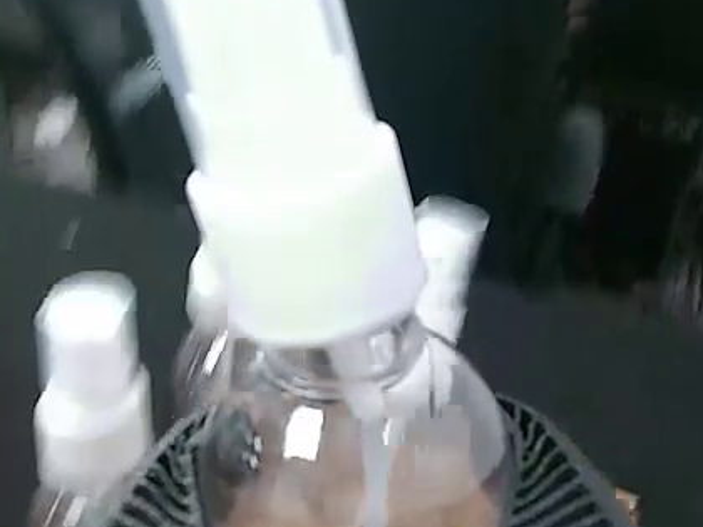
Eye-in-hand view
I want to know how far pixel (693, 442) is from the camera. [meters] about 0.32 meters
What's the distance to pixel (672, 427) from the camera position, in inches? about 13 inches
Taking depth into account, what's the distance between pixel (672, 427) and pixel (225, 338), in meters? about 0.21 meters
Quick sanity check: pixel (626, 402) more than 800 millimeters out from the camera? no
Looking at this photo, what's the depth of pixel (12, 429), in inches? about 13 inches
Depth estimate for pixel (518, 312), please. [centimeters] about 40 centimeters
